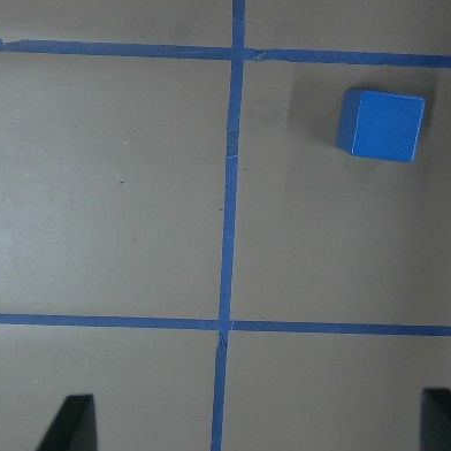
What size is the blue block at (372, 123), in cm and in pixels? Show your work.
Actual size ~ 6.1 cm
Edges: (341, 119), (419, 131)
Apparent size = sqrt((419 - 341)**2 + (131 - 119)**2) = 79 px
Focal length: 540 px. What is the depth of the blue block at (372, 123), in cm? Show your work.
Depth = focal length * actual size / apparent size = 540 * 6.1 / 79 = 41.7 cm
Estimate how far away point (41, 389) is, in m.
0.506
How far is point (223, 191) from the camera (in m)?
0.465
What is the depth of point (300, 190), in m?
0.466
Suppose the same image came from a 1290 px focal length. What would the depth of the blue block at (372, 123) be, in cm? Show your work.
Depth = focal length * actual size / apparent size = 1290 * 6.1 / 79 = 99.6 cm
